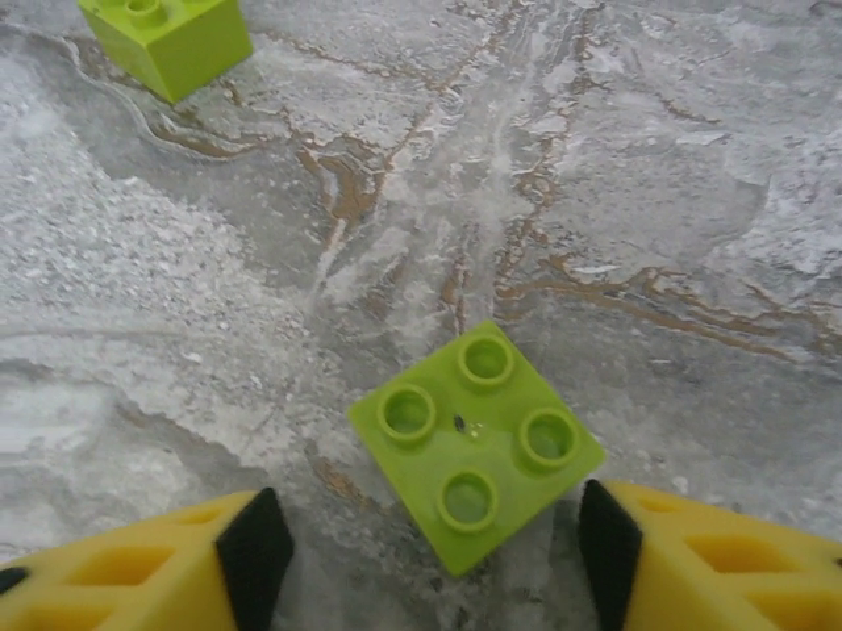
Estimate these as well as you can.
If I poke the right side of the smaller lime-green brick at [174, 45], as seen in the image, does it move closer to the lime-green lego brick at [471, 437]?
no
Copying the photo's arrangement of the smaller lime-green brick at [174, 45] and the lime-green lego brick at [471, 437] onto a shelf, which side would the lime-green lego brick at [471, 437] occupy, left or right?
right
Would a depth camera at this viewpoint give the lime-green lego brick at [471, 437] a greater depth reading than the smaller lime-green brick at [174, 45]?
no
